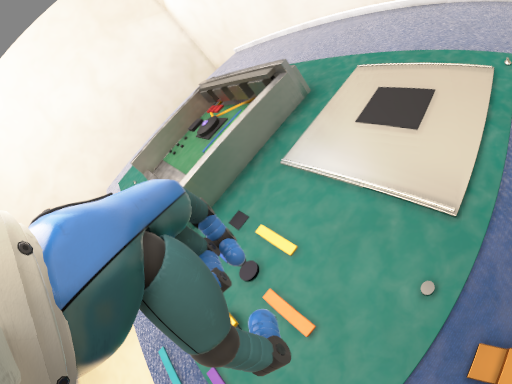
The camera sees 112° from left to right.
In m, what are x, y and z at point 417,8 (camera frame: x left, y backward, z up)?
(-0.771, -0.869, 0.876)

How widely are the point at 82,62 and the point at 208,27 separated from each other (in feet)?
4.63

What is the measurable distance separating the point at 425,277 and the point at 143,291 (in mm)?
404

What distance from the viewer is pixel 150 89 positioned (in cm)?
266.2

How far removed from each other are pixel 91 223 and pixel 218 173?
73.0 cm

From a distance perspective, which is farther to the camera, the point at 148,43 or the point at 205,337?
the point at 148,43

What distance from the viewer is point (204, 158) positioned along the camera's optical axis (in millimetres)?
762

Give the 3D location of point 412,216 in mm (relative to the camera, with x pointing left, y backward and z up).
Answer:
(-275, -405, -43)

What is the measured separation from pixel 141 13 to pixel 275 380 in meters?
3.33

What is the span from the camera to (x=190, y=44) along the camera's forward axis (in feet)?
9.02

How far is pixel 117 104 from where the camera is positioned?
8.211 ft

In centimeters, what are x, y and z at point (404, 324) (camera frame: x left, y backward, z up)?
(-21.7, -30.7, -19.4)

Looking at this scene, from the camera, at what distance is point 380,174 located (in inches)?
19.41

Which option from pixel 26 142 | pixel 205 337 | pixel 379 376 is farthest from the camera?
pixel 26 142

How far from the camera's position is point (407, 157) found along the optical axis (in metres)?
0.47

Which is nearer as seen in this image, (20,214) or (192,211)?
(192,211)

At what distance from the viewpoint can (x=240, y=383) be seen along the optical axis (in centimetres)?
38.9

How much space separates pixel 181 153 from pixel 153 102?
1909 millimetres

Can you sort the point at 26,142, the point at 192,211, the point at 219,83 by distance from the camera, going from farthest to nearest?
the point at 26,142 > the point at 219,83 > the point at 192,211

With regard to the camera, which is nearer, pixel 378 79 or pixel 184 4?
pixel 378 79

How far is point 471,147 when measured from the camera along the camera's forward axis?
0.38 metres

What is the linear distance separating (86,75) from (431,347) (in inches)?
125.63

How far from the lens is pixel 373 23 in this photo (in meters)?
1.01
